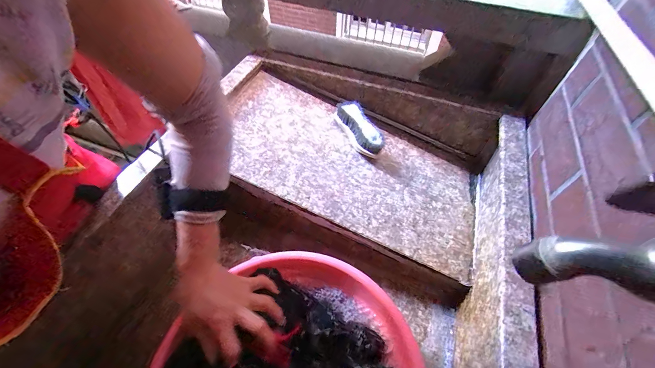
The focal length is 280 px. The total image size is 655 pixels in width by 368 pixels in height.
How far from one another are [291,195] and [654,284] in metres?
0.44

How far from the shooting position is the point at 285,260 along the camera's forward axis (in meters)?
0.45

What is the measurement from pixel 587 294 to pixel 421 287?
10.81 inches

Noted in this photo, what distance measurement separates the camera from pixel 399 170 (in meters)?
0.59

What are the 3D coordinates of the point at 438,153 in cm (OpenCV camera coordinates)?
(26.4, -7.3, 66.2)

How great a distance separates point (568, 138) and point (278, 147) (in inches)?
18.65

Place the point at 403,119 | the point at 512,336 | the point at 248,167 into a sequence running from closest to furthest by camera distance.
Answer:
the point at 512,336, the point at 248,167, the point at 403,119

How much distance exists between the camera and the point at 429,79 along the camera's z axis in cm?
63.5

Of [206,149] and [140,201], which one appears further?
[140,201]

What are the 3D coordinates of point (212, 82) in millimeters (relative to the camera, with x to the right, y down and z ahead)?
(-120, -106, 292)

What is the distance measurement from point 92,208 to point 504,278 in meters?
0.56

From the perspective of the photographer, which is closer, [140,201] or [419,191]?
[140,201]

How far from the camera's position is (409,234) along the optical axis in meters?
0.51

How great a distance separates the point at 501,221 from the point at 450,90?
37.0cm

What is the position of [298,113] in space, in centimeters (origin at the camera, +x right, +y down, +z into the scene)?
(-6.3, -15.4, 60.9)

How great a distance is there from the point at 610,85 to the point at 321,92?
489 mm

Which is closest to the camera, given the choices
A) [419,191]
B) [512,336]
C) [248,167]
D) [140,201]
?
[512,336]

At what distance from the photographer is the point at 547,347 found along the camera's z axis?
29.9 cm

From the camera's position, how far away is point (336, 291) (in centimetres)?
45.7

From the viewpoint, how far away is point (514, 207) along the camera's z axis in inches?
16.20

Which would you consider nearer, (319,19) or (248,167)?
(248,167)

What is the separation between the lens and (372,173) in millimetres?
568

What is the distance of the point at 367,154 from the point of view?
0.57 metres
